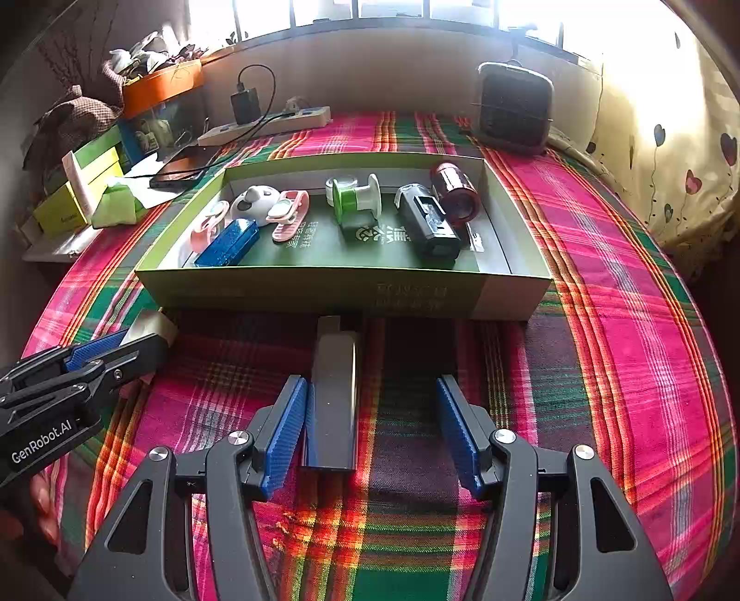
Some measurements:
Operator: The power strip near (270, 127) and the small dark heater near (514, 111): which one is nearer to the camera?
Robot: small dark heater
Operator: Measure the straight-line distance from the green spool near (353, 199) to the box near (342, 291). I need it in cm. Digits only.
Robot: 8.5
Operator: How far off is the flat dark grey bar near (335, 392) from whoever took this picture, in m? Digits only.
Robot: 0.116
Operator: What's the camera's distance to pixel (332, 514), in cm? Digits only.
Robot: 9.2
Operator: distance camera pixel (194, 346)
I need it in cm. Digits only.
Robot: 14.4
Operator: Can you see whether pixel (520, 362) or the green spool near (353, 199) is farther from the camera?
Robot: green spool near (353, 199)
